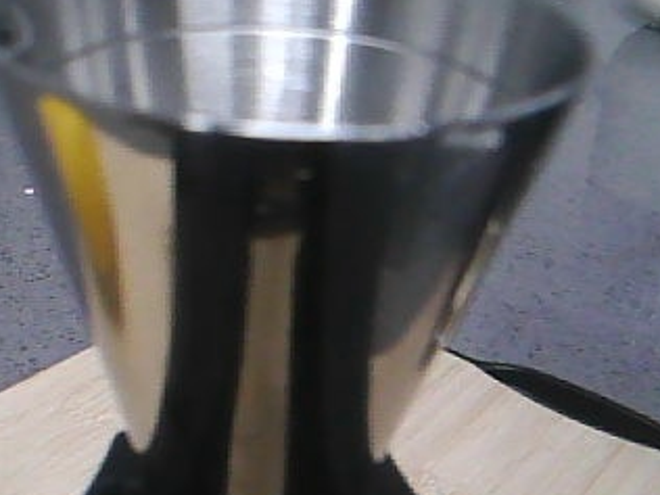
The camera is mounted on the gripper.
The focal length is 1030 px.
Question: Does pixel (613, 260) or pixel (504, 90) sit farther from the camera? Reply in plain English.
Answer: The farther one is pixel (613, 260).

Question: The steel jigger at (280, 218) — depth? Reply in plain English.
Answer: 2.7 inches.

